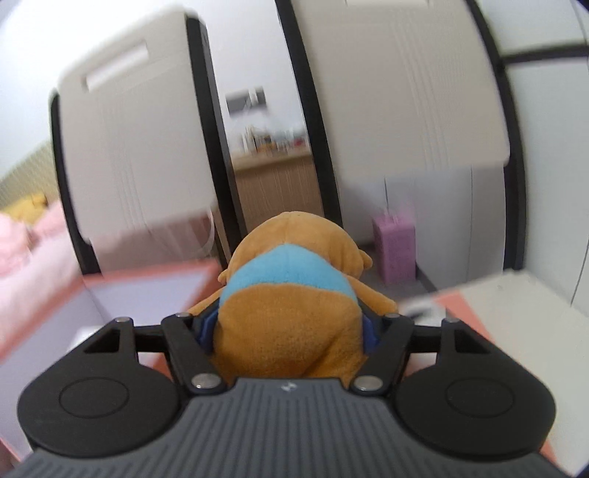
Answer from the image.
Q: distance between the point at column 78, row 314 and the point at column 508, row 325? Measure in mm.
662 mm
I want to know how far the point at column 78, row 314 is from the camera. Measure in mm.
372 mm
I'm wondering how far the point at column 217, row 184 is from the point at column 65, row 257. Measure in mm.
363 mm
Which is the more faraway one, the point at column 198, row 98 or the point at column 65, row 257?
the point at column 65, row 257
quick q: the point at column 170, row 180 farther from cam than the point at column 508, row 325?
yes
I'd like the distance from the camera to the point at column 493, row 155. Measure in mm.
309 mm
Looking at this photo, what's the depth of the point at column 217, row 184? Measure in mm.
347 mm
